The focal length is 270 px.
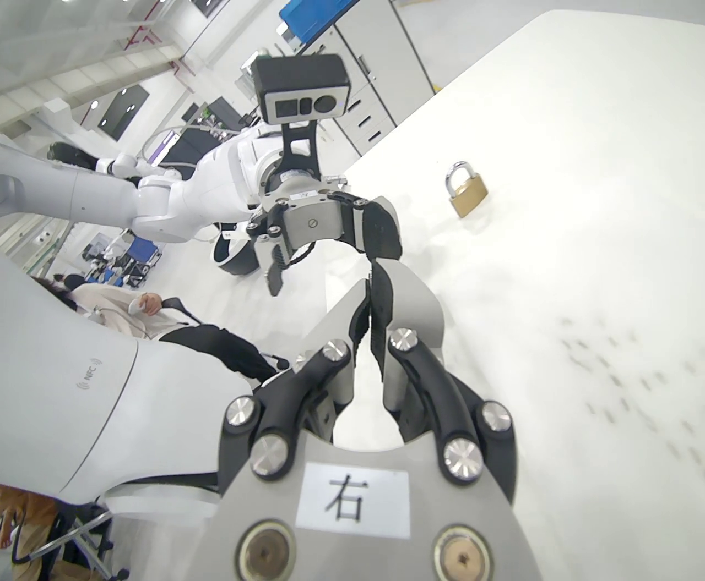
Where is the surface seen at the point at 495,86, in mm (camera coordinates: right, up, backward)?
(233, 314, -426)

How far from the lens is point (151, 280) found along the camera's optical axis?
166.17 inches

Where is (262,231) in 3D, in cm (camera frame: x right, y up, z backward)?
(-7.6, 3.6, -21.8)

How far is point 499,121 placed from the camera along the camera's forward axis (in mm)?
375

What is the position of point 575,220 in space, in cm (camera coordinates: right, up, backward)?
(20.1, 4.9, -23.5)

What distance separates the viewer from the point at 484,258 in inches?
10.83

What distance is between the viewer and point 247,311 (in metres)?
2.176

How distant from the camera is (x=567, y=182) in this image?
0.259 metres

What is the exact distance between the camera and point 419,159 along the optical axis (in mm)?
454

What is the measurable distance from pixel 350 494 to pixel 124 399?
1.350 feet

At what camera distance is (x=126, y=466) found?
292 mm

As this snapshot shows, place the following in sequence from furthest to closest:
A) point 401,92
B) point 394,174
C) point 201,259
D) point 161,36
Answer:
point 161,36 → point 201,259 → point 401,92 → point 394,174

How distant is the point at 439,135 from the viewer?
45.5 cm

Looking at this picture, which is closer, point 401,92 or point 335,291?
point 335,291

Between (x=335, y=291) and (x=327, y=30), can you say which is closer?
(x=335, y=291)

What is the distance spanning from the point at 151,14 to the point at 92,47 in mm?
1232

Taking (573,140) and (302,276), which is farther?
(302,276)

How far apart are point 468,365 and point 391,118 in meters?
2.322

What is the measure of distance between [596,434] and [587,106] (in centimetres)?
34.9

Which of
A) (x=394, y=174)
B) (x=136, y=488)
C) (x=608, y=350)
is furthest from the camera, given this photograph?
(x=394, y=174)

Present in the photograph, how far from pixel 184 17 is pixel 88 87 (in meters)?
2.203

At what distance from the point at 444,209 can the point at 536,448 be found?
27.4cm

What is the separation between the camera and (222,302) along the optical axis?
2.608 m
